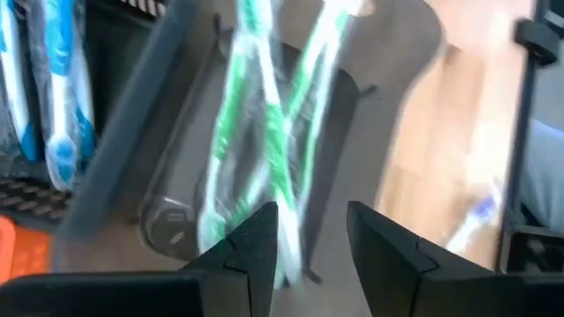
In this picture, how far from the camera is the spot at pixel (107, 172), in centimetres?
12.1 cm, roughly.
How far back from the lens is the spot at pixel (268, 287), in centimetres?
Maybe 8.3 cm.
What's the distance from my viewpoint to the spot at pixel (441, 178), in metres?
I'd say 0.245 m.
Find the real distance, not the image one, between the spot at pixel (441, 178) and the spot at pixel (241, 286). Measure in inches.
It comes to 9.4 in.
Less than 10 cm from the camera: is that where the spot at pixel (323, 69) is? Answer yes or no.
no
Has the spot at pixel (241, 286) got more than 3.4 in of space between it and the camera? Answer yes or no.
no
